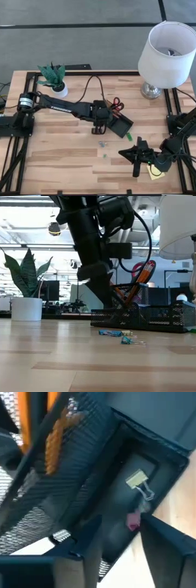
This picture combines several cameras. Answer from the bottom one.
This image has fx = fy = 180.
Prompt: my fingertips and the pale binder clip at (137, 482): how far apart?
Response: The distance from the fingertips to the pale binder clip at (137, 482) is 4.7 cm.

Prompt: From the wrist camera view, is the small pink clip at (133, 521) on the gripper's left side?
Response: No

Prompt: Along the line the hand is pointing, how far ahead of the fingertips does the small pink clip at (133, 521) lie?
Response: Moving straight along its axis, the tool tip reaches the level of the small pink clip at (133, 521) after 3.2 cm.

